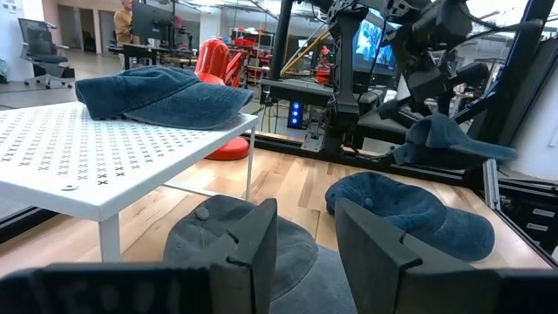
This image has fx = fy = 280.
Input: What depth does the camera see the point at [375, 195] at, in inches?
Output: Maybe 20.2 inches.
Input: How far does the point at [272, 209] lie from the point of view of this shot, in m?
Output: The camera is 0.092 metres from the point at [272, 209].
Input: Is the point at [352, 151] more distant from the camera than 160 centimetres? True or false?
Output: False
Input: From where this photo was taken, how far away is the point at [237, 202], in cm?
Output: 35.8 centimetres.
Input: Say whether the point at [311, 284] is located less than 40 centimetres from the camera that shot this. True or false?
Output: True
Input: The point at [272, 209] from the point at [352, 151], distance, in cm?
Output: Estimated: 71.3 centimetres.
